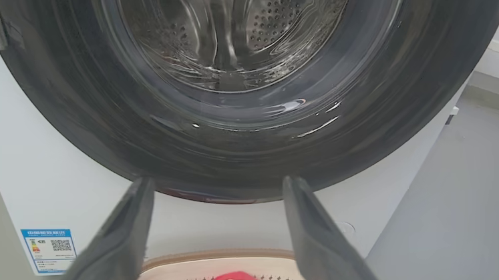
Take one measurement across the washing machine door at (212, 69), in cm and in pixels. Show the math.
Real span ≈ 47.4 cm
Endpoints: (9, 69), (473, 69)
Span in pixels = 473 - 9 = 464 px
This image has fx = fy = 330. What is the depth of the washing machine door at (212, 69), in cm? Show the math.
Distance = focal length × real span / span in pixels = 330 × 47.4 / 464 = 33.7 cm
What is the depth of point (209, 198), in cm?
42.8
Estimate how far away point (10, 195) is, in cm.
43.2
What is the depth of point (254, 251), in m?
0.485
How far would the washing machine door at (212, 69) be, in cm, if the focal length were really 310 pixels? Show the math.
Distance = focal length × real span / span in pixels = 310 × 47.4 / 464 = 31.7 cm
